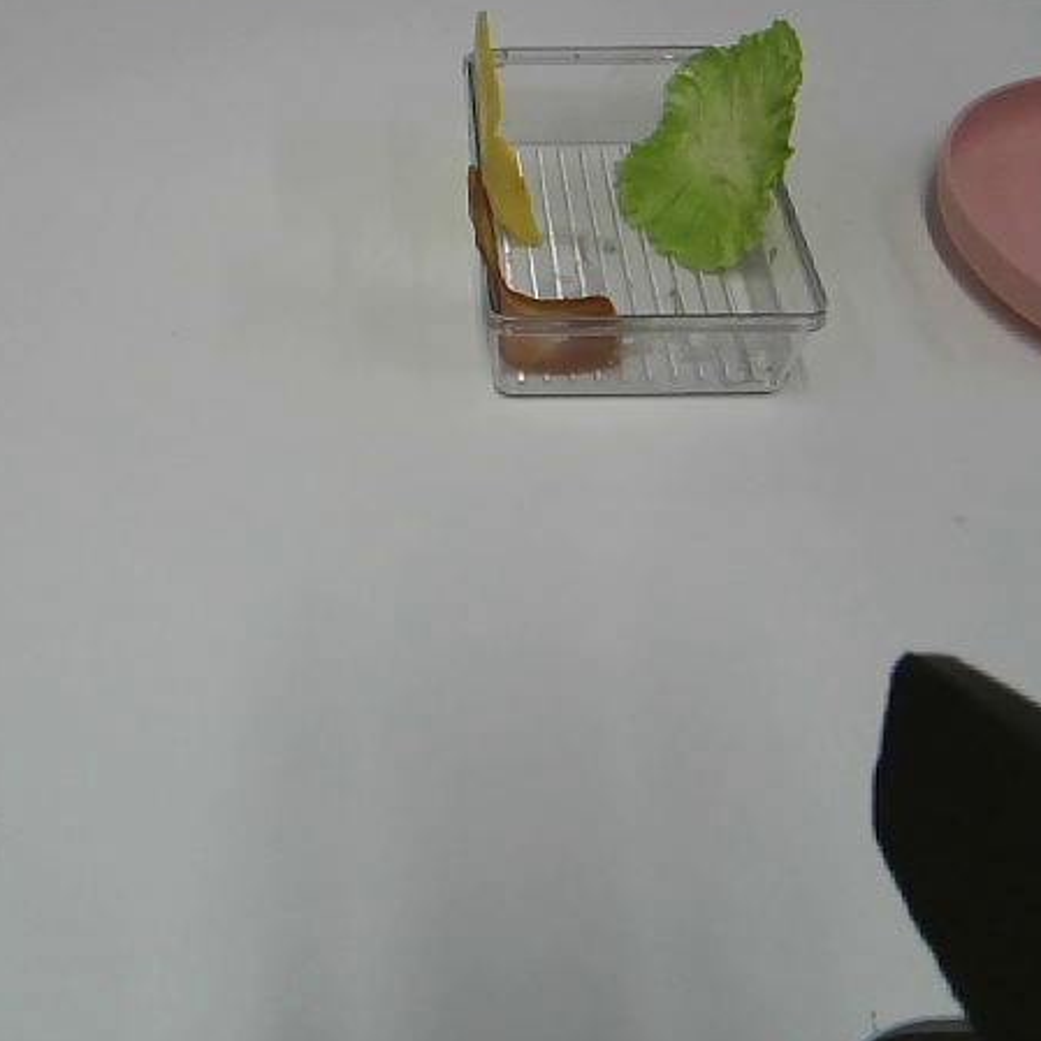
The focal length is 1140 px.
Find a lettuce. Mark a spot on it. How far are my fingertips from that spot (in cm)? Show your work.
Where the fingertips would meet: pixel (425, 741), depth ≈ 12.1 cm
Lettuce: pixel (701, 177), depth ≈ 51.3 cm
Ahead = object depth − fingertip depth = 51.3 − 12.1 = 39.2 cm
Right of the fingertips ≈ 12.3 cm
Down from the fingertips ≈ -14.9 cm
Distance = √(ahead² + right² + down²) = √(39.2² + 12.3² + (-14.9)²) = 43.7 cm
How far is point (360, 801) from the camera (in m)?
0.36
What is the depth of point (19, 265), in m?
0.52
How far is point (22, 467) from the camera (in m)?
0.44
